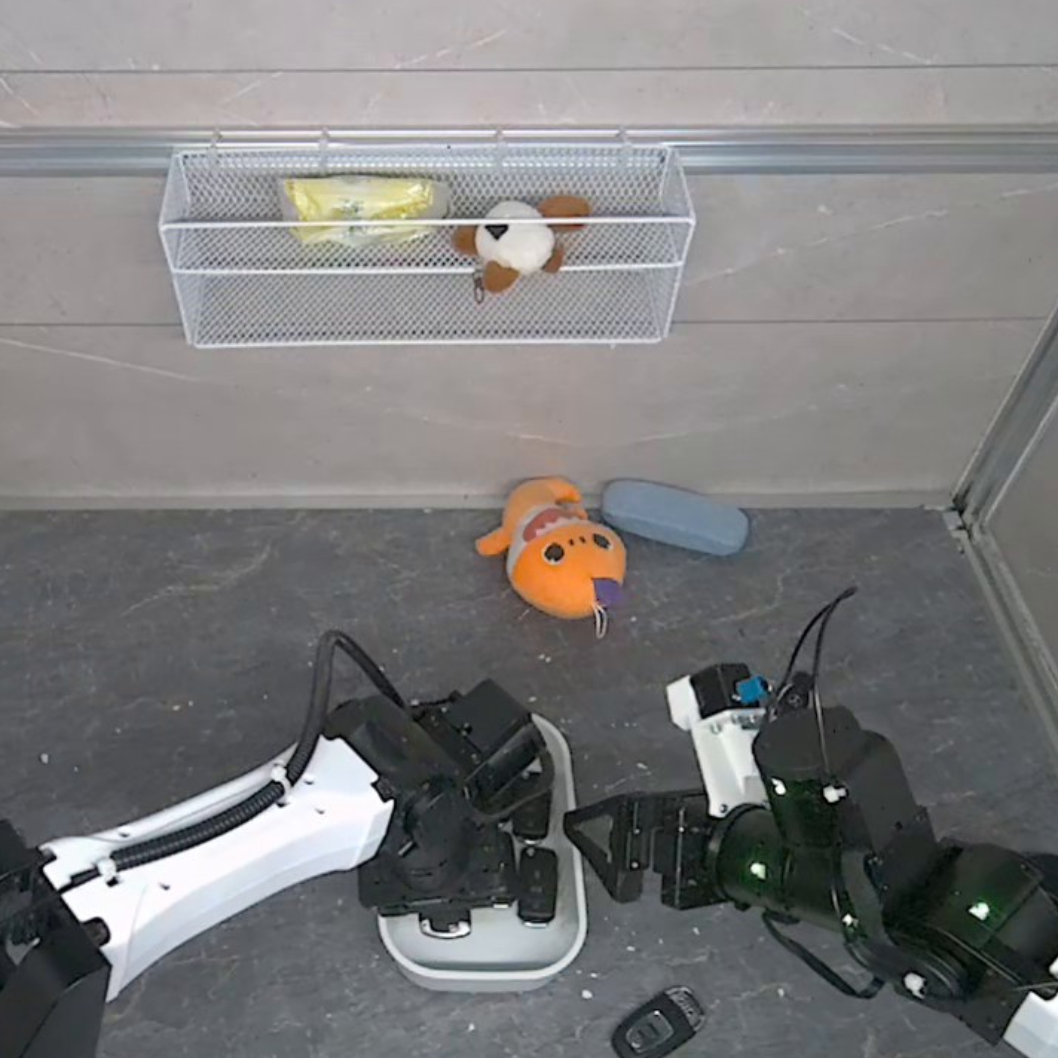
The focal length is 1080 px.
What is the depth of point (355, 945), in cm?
90.8
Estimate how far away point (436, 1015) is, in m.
0.871
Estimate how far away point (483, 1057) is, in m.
0.850
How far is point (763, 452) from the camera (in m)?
1.241
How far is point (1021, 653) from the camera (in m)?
1.159
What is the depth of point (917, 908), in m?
0.535
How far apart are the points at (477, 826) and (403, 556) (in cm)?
47.6
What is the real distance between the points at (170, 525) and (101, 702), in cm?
24.4
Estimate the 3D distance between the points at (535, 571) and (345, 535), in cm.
23.6
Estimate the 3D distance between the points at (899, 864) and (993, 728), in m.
0.581
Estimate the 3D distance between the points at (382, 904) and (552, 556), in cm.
44.2
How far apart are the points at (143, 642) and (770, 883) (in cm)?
69.8
